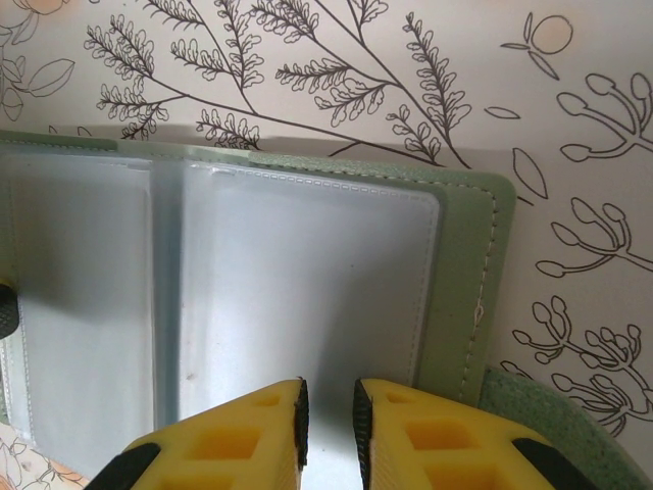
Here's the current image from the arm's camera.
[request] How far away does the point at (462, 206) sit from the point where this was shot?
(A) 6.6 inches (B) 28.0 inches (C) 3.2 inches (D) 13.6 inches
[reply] C
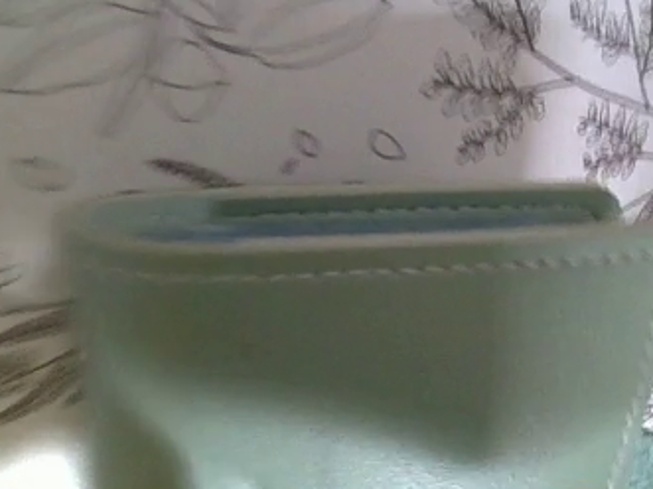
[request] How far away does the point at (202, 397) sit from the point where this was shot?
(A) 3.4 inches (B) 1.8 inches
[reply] A
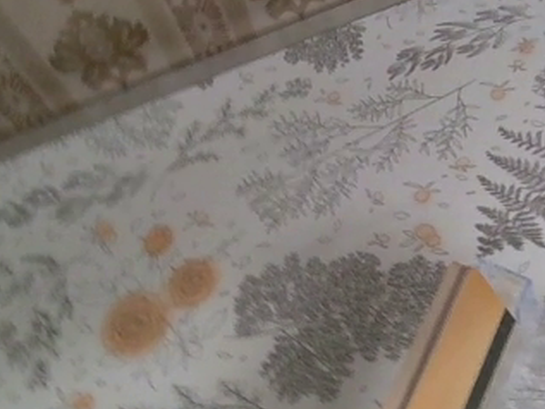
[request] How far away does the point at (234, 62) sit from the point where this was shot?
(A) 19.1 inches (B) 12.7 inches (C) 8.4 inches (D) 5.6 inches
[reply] A
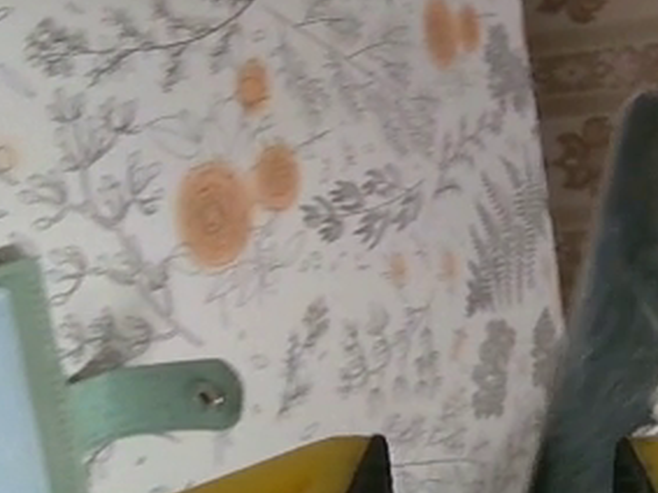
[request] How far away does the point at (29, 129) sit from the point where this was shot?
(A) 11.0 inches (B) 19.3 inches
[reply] A
